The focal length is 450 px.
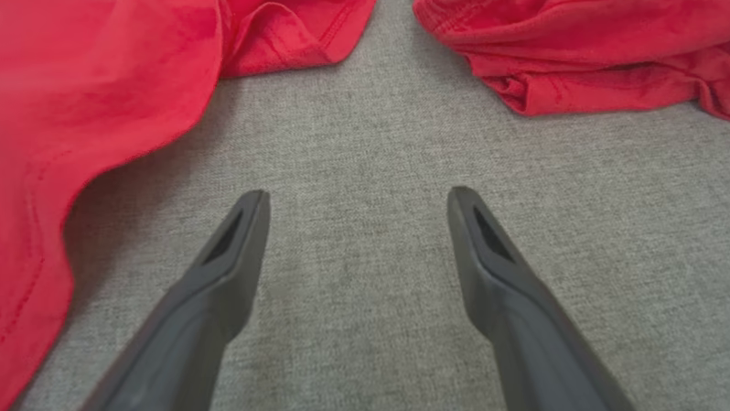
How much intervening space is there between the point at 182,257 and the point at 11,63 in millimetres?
121

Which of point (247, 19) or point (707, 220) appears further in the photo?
point (247, 19)

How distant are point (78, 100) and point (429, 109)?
12.0 centimetres

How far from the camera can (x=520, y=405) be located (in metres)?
0.070

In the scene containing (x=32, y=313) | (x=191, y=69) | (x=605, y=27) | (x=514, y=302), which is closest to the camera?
(x=514, y=302)

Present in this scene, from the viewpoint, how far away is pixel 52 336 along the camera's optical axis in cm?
12.4

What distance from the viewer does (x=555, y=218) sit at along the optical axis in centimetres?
14.0

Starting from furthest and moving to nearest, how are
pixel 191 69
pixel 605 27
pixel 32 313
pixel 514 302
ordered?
pixel 191 69
pixel 605 27
pixel 32 313
pixel 514 302

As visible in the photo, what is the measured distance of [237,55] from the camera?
7.17 inches

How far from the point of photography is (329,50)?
7.27 inches

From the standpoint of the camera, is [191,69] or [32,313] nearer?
[32,313]

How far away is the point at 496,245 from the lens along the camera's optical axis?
9.5 cm

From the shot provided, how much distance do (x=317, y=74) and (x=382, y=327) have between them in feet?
0.360

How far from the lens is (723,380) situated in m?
0.111

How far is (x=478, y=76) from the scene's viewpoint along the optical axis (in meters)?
0.167

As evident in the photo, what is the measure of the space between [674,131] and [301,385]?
15.4 cm

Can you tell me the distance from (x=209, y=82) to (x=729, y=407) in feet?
0.617

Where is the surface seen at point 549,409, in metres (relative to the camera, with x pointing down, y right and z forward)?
(0.029, 0.026, 0.063)

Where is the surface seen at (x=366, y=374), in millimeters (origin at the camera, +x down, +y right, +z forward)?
(44, 0, 117)

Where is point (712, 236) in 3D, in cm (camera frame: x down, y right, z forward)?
(1.0, 10.7, 13.4)

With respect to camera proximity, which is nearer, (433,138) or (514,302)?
(514,302)

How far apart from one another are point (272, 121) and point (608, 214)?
12.1cm

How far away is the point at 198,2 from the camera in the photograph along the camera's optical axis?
0.180 metres
